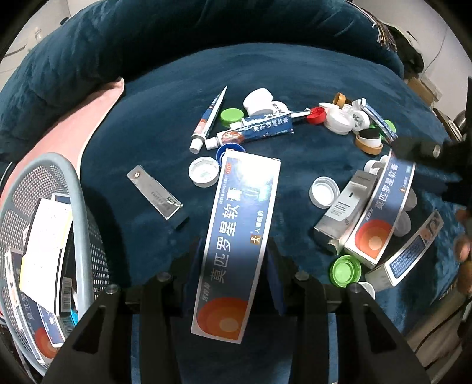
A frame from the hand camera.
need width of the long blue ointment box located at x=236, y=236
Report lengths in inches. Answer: 1.3 in
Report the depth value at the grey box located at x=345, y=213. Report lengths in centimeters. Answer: 13.8 cm
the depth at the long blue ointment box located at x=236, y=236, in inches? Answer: 4.0 in
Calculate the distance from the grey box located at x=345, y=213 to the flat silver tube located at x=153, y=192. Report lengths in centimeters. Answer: 17.3 cm
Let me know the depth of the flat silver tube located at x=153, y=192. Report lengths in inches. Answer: 6.1 in
